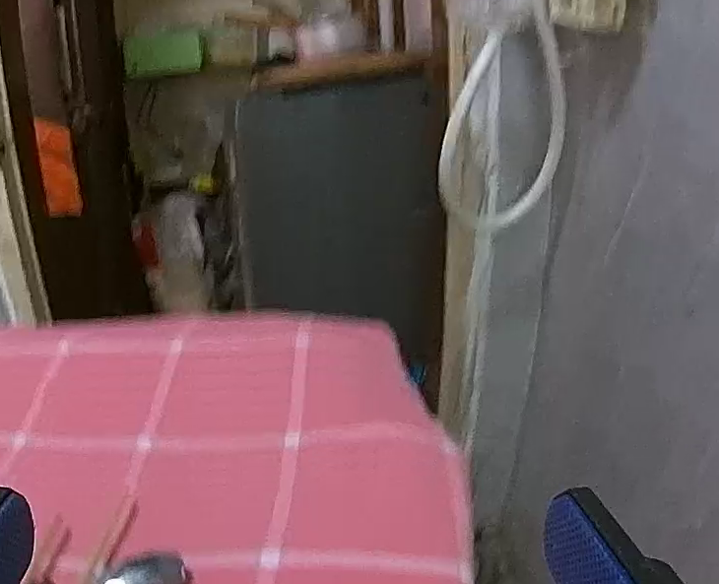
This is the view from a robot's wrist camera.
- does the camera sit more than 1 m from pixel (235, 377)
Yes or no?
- No
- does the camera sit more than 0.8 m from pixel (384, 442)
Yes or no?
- No
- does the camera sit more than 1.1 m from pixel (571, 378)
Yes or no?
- No
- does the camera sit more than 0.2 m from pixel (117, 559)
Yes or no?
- Yes
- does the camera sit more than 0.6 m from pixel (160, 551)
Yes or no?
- No
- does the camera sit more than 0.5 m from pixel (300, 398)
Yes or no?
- No
